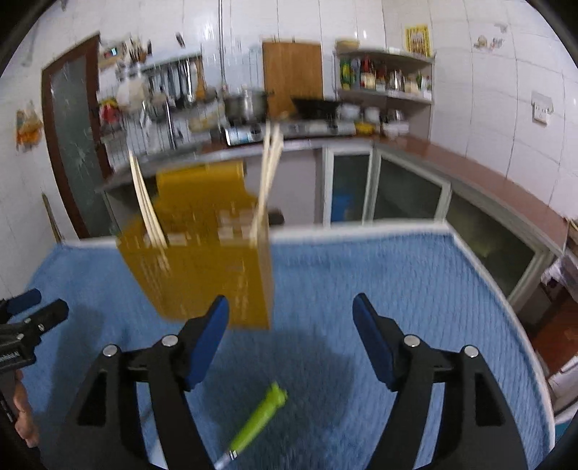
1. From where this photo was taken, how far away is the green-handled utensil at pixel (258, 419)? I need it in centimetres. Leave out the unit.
15.0
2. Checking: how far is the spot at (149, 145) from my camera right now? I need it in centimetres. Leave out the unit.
118.5
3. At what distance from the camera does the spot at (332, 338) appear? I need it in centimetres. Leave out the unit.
23.4
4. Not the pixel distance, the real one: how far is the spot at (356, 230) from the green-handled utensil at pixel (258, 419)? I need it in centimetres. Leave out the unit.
34.3
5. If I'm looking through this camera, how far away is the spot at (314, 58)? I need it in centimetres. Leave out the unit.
121.2
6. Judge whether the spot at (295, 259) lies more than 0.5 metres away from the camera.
no
